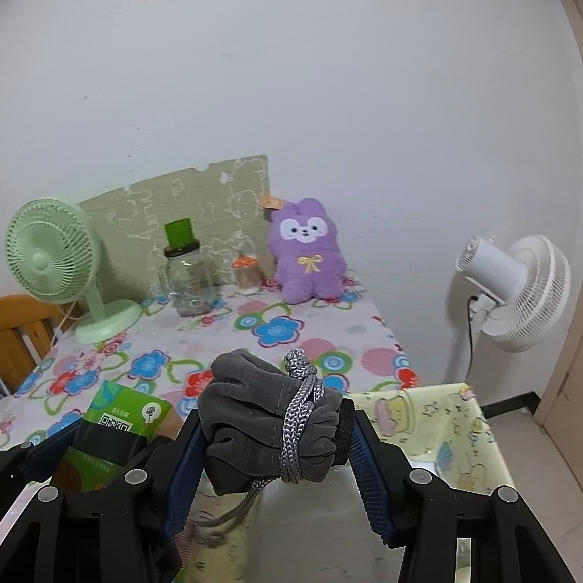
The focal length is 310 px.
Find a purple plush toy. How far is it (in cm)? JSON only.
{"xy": [311, 266], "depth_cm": 55.6}
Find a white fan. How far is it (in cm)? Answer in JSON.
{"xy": [524, 282], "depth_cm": 50.3}
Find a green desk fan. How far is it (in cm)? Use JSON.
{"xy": [52, 248], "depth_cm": 42.0}
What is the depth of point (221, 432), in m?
0.10
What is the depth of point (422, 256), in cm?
68.9
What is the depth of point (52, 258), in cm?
43.0
